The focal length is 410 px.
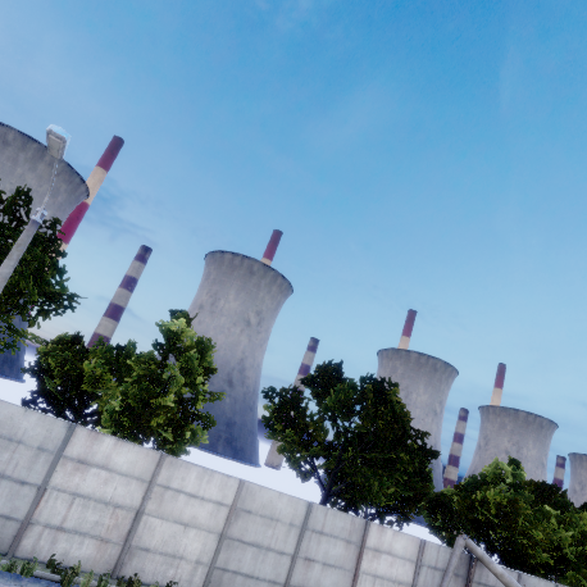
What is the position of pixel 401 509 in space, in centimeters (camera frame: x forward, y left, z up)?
(2302, -618, -1251)

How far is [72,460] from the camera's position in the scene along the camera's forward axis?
11.7 metres

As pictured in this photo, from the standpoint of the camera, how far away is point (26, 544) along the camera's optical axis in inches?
425

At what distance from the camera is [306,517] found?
574 inches

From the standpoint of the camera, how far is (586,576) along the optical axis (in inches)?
869

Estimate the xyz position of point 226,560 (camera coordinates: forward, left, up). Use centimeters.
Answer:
(1308, 226, -897)

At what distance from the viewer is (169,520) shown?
494 inches

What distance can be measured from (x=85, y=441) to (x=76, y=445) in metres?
0.26

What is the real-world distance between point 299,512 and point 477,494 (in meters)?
14.0

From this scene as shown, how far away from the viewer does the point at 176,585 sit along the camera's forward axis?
12.3 metres

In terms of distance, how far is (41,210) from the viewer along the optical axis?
11410 millimetres

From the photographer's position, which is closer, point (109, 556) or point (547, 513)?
point (109, 556)

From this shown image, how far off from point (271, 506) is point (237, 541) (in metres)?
1.56

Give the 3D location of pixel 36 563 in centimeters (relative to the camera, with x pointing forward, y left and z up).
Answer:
(1008, 673, -709)

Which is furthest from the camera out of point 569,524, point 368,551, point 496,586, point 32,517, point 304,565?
point 569,524

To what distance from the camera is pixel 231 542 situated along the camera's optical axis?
43.5 ft

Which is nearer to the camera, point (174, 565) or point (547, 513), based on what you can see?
point (174, 565)

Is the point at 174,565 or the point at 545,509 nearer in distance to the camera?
the point at 174,565

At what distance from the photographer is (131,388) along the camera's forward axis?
13645 mm

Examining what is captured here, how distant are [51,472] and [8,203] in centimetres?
908

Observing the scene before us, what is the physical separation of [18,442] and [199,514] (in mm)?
5903

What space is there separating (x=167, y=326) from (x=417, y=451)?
41.0ft

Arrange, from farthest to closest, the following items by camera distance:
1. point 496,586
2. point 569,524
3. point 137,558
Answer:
point 569,524 → point 496,586 → point 137,558
